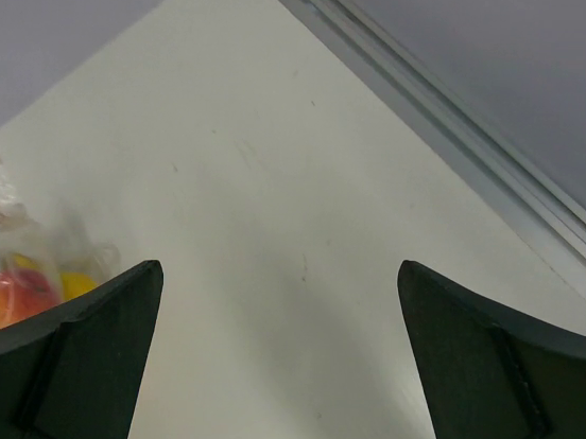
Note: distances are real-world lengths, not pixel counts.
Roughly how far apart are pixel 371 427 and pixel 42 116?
20.54 inches

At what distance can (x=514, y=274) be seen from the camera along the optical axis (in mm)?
366

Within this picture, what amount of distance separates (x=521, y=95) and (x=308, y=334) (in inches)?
11.09

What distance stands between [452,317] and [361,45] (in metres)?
0.419

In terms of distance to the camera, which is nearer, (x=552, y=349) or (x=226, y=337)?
(x=552, y=349)

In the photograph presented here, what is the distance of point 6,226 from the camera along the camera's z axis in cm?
35.2

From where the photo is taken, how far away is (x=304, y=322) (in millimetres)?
388

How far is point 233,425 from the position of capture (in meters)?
0.374

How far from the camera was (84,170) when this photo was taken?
484 mm

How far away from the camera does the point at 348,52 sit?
46.1cm

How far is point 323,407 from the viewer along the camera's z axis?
1.196 ft

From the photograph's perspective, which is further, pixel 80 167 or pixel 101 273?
pixel 80 167

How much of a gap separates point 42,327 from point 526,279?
0.378 metres

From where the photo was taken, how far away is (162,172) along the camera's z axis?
463mm

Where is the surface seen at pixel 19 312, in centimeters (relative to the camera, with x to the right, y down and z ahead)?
(-21.0, 7.2, 31.2)

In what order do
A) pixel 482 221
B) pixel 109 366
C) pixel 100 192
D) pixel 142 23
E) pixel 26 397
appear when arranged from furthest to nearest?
pixel 142 23
pixel 100 192
pixel 482 221
pixel 109 366
pixel 26 397

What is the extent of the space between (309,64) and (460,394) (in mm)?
424

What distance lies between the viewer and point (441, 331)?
11.2 cm

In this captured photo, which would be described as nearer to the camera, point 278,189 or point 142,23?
point 278,189

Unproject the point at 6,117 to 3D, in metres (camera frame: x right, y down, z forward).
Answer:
(-0.372, -0.133, 0.526)

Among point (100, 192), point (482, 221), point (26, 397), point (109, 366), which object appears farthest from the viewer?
point (100, 192)

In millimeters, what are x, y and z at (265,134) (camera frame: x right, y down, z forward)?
(-30, -93, 451)

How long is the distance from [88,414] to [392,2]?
1.487ft
